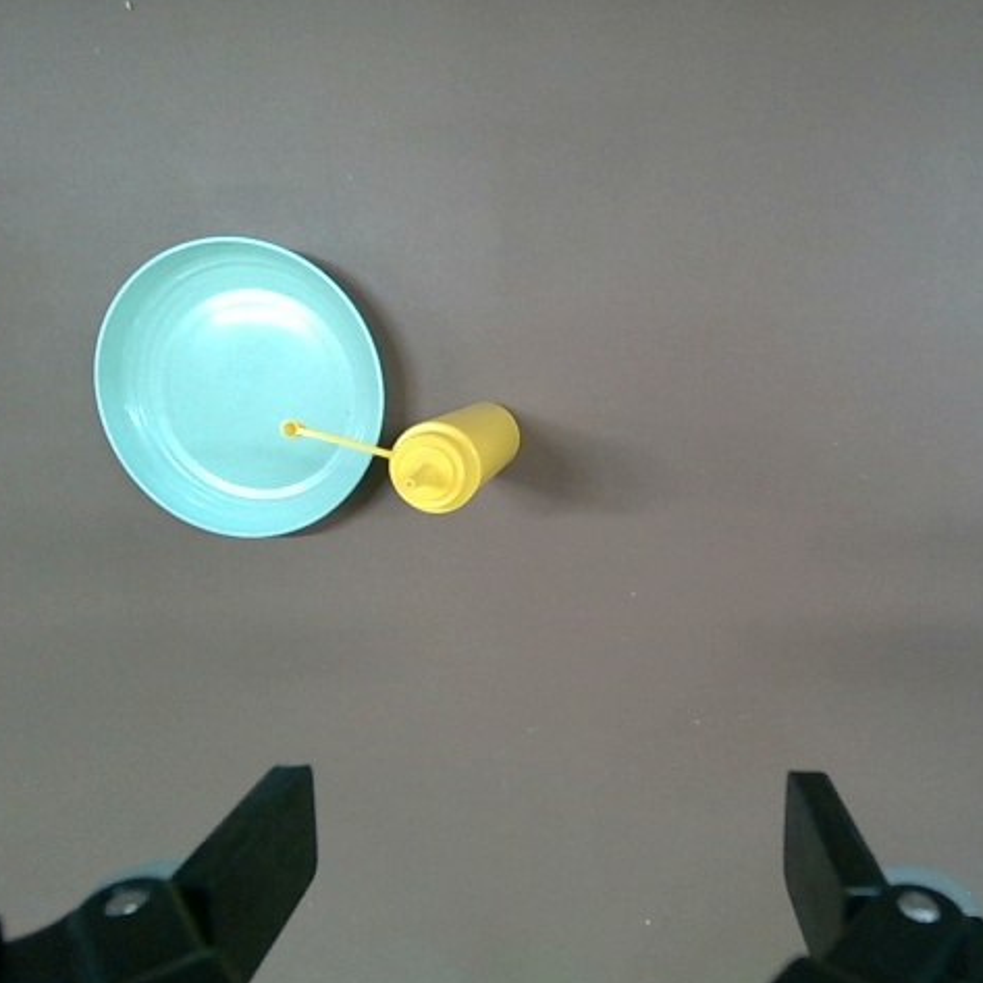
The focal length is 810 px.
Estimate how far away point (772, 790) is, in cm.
58.9
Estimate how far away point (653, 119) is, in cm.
50.6
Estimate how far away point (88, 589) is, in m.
0.59
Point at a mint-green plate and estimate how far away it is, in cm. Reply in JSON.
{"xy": [227, 337], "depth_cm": 54.4}
